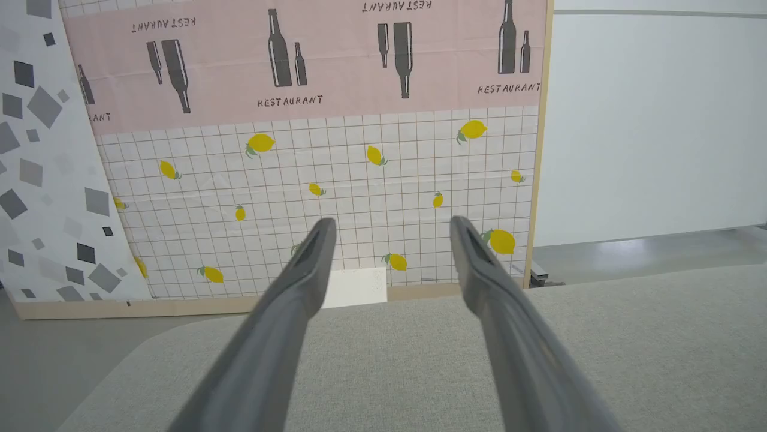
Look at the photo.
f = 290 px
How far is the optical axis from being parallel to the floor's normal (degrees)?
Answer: 74
